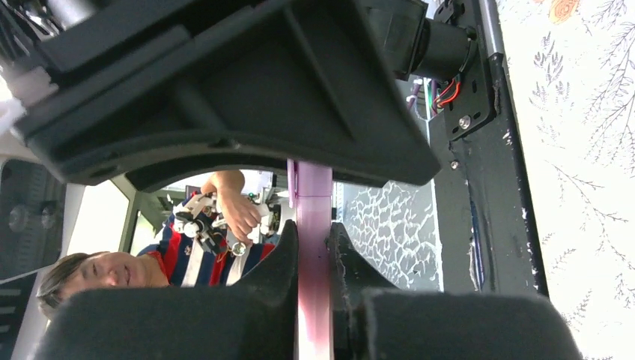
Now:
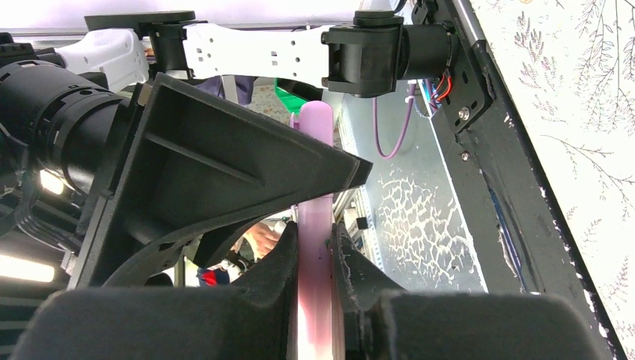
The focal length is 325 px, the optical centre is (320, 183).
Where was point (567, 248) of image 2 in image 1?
[534, 271]
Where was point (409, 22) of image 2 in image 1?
[432, 18]
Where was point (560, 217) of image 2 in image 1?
[535, 241]
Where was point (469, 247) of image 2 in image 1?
[436, 254]
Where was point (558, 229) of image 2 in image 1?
[530, 252]
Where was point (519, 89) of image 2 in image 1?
[525, 109]
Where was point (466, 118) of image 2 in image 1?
[465, 127]
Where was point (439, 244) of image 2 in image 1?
[405, 247]
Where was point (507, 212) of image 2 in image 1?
[483, 227]
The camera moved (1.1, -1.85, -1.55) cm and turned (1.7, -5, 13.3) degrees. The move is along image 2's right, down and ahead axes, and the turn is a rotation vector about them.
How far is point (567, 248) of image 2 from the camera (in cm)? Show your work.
Same point in image 1: (534, 271)
Lens distortion: small
Without the rotation = (534, 271) rotated by (-1.7, 5, -13.3) degrees = (596, 229)
Shift in x = 596 - 567 = 29 px
Pixels from centre = 596 - 320 = 276 px
Depth = (focal length · move right - pixels from centre · move ahead) / shift = (325 · 1.1 - 276 · (-1.55)) / 29 = (357.5 - (-427.8)) / 29 = 785.3 / 29 = 27.1 cm
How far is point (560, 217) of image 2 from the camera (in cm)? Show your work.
Same point in image 1: (535, 241)
Lens distortion: small
Without the rotation = (535, 241) rotated by (-1.7, 5, -13.3) degrees = (589, 197)
Shift in x = 589 - 560 = 29 px
Pixels from centre = 589 - 320 = 269 px
Depth = (focal length · move right - pixels from centre · move ahead) / shift = (325 · 1.1 - 269 · (-1.55)) / 29 = (357.5 - (-416.95)) / 29 = 774.45 / 29 = 26.7 cm
